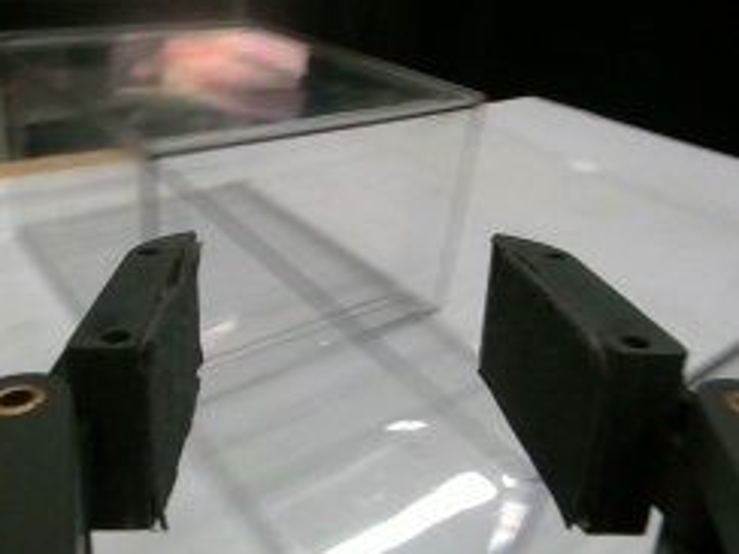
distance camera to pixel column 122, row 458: 7 cm.
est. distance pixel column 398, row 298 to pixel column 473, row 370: 6 cm.
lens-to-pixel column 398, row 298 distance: 35 cm.
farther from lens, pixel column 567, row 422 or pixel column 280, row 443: Pixel column 280, row 443.
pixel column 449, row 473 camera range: 26 cm.
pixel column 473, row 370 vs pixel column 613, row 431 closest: Pixel column 613, row 431.
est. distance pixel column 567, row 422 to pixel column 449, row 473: 18 cm.
